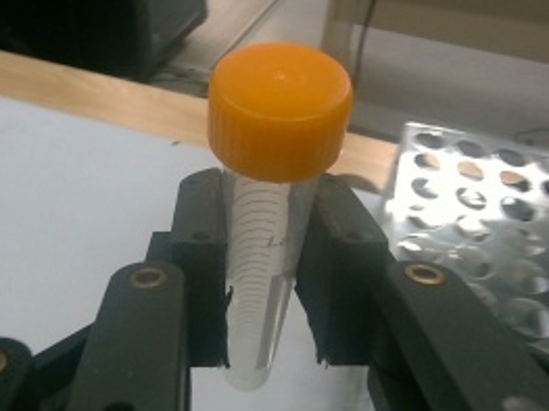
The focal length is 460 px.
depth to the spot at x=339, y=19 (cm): 142.3
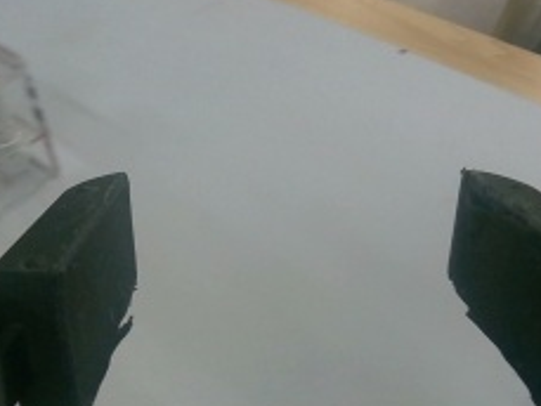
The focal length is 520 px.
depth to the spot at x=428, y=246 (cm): 26.7
